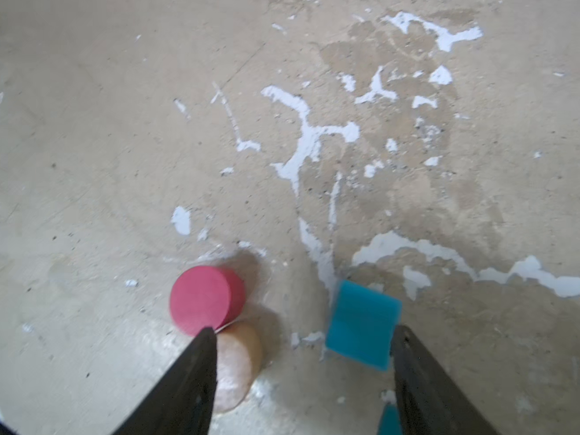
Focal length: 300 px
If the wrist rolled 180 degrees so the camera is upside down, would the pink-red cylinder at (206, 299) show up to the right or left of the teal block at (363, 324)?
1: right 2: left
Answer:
1
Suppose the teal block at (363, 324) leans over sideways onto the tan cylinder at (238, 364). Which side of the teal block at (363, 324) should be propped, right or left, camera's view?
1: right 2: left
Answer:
2
